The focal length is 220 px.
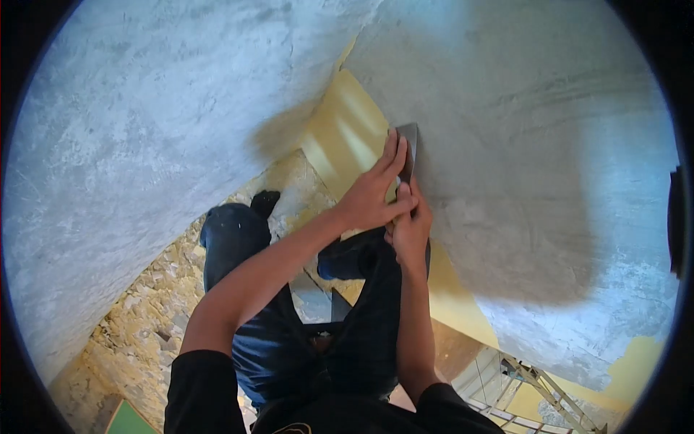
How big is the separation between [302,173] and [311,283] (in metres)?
0.443

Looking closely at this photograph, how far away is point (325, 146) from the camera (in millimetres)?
623

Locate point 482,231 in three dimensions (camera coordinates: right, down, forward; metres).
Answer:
(0.222, 0.015, 0.308)

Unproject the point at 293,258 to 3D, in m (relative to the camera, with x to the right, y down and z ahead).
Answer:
(-0.071, 0.051, 0.303)

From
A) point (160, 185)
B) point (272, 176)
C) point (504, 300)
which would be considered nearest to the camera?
point (160, 185)

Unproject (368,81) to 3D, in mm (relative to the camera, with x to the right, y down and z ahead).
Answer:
(39, -229, 308)

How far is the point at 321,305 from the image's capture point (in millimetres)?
895

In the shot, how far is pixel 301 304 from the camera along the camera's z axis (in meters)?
0.863

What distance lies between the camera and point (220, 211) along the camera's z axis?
0.306 metres

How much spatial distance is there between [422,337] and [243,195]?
758 mm

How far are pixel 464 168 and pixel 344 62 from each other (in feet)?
0.862

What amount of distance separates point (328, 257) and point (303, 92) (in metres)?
0.536

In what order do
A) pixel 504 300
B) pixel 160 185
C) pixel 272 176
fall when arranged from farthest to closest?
1. pixel 272 176
2. pixel 504 300
3. pixel 160 185

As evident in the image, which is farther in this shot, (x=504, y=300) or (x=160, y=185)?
(x=504, y=300)

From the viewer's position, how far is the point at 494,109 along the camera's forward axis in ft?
0.576

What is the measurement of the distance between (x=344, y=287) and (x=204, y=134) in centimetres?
80.1

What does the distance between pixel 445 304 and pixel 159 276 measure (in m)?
1.043

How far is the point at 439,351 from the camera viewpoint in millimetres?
1094

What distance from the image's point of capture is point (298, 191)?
2.840 feet

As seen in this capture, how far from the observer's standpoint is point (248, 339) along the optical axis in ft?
1.020

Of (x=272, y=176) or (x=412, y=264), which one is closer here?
(x=412, y=264)

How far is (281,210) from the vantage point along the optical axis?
0.843m
